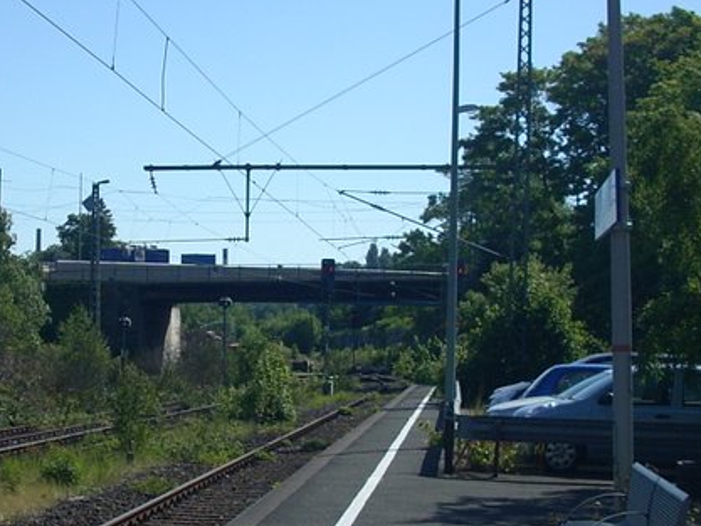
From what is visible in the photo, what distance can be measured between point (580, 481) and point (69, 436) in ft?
48.9

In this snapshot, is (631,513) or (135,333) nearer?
(631,513)

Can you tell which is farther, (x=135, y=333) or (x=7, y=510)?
(x=135, y=333)

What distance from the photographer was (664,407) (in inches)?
895

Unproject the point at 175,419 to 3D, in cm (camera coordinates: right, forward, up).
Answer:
(-484, 4102, -434)

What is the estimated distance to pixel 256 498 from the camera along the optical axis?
2052 cm

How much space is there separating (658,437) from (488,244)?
150ft

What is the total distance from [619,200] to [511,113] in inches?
1932

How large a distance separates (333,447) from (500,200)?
32205mm

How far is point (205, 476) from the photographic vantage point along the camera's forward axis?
22506mm

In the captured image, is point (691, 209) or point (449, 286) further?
point (449, 286)

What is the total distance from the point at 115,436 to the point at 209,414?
14513 mm

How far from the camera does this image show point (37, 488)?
2105 centimetres

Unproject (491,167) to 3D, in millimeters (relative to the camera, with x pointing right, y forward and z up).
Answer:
(5250, 57289, 3603)

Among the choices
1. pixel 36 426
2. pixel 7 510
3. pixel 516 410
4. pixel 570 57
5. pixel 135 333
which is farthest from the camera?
pixel 135 333

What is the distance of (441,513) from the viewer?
54.0ft

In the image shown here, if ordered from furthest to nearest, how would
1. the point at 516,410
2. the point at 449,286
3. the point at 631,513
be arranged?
the point at 449,286
the point at 516,410
the point at 631,513

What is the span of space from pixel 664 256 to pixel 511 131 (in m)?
40.6

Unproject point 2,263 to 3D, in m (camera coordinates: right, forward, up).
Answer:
(-13.03, 54.94, 0.00)

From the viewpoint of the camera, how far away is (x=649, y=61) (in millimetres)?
53458

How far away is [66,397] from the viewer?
47.8m

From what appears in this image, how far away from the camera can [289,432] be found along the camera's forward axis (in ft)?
119

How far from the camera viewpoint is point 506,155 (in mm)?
59753
